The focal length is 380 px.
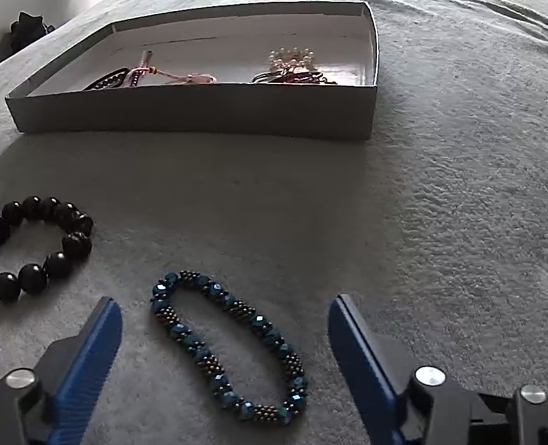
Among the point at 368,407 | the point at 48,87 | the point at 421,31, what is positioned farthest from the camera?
the point at 421,31

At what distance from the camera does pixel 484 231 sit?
0.519 feet

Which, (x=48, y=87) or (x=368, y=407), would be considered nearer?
(x=368, y=407)

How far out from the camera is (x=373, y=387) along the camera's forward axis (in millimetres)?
79

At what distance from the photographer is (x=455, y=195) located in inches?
6.90

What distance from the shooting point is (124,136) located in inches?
9.52

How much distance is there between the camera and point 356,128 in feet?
0.685

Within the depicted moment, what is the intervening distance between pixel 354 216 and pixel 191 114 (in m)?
0.121

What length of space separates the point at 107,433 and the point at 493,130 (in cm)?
25.6

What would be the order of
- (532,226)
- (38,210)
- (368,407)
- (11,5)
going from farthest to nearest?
(11,5)
(38,210)
(532,226)
(368,407)

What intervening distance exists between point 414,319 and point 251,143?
137mm

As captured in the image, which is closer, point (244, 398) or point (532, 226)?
point (244, 398)

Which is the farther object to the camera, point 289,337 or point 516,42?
point 516,42

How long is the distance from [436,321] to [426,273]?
0.075ft

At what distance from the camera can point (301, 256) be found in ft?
0.528

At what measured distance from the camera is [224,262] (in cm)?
16.2

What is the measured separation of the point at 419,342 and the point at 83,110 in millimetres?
253

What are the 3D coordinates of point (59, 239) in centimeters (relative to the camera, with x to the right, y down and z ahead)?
(-11.3, 1.0, 17.6)

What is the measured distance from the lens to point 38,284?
148mm

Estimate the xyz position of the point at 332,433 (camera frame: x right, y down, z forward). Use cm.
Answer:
(2.1, 6.9, 10.9)

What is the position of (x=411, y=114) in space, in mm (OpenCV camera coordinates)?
(92, -70, 230)

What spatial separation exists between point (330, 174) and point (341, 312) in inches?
4.12

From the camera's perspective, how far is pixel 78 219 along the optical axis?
176 mm
